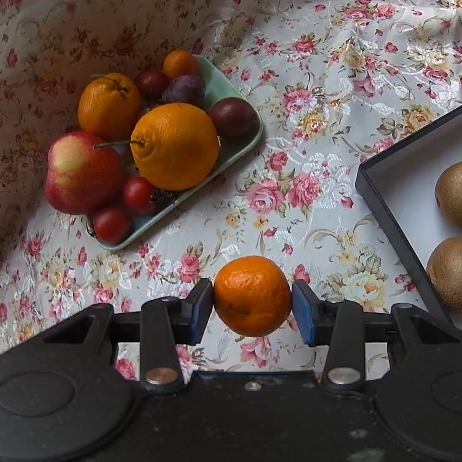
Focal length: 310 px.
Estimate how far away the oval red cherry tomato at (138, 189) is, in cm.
24.6
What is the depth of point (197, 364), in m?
0.212
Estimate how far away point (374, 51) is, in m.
0.256
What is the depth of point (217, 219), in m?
0.244
